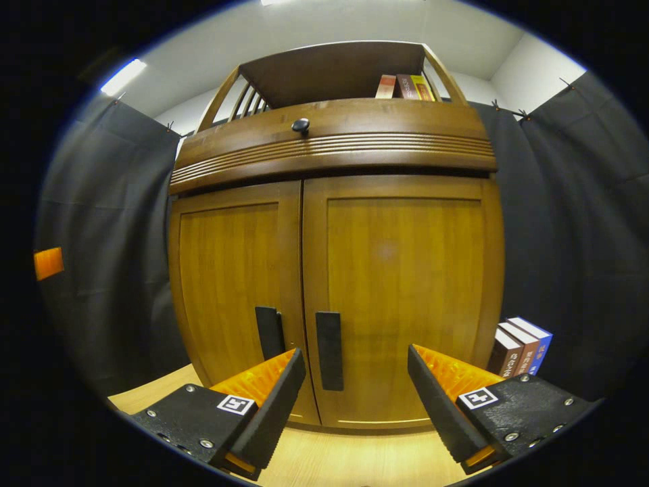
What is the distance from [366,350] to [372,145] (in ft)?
1.086

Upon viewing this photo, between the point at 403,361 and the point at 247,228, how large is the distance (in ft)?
1.071

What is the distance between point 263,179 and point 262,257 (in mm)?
136

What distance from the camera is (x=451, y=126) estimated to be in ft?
0.803

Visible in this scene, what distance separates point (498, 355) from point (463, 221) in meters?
0.340

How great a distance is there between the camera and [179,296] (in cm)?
33.9

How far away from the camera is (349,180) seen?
0.284m

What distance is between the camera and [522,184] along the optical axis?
2.042 ft

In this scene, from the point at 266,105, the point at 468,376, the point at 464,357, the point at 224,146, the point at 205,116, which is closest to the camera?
the point at 468,376

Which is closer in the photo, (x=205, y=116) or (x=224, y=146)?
(x=224, y=146)

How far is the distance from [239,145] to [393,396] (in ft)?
1.789

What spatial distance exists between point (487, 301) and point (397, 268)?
147 mm

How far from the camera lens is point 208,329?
333 mm

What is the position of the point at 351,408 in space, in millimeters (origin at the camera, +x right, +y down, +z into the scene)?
(38, 334, 276)

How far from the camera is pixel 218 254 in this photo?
329mm

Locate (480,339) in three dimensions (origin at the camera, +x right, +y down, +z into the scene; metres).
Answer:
(0.226, 0.162, 0.228)

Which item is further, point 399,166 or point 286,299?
point 286,299

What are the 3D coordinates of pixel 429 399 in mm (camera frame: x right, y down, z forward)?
(53, 96, 77)

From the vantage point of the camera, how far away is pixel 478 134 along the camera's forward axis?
23.3 cm

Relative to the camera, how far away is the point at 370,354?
0.271 meters

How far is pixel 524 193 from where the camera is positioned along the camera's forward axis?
619 mm

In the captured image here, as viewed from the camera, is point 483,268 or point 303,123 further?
point 303,123

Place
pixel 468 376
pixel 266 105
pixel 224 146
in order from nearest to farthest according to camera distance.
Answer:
pixel 468 376, pixel 224 146, pixel 266 105
